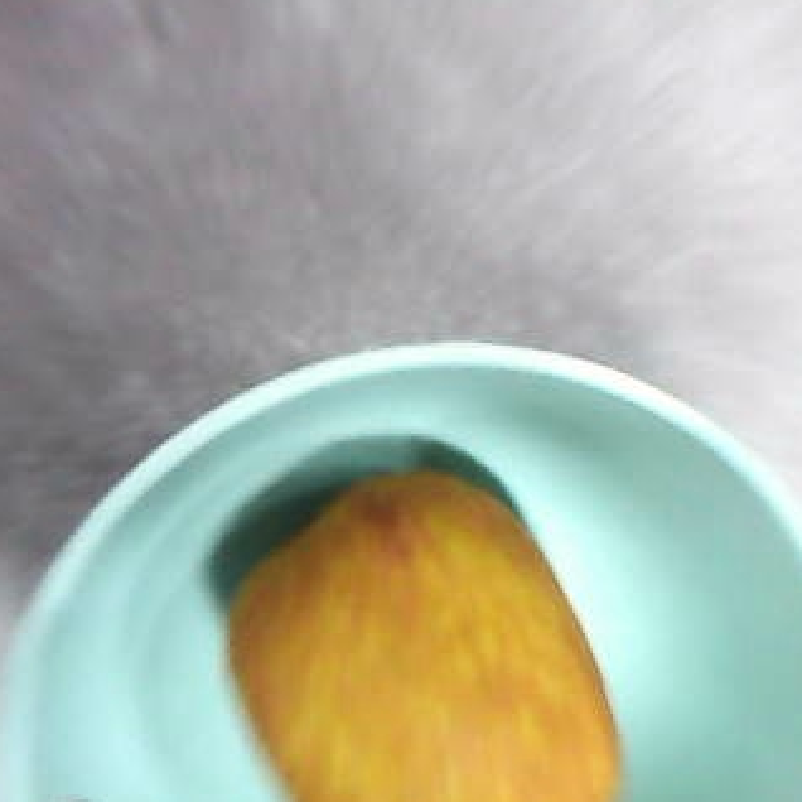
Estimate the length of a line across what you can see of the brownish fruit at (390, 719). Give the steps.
Physical size ≈ 5.1 cm
Edges: (282, 778), (575, 620)
Size in pixels = √((575 - 282)² + (778 - 620)²) = 333 px
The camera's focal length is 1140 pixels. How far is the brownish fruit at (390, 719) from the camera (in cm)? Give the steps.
Depth = focal length × physical size / size in pixels = 1140 × 5.1 / 333 = 17.5 cm
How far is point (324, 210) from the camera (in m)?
0.20
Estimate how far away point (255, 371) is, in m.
0.20
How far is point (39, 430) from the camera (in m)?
0.20
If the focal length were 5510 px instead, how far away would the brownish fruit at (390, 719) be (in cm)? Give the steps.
Depth = focal length × physical size / size in pixels = 5510 × 5.1 / 333 = 84.4 cm
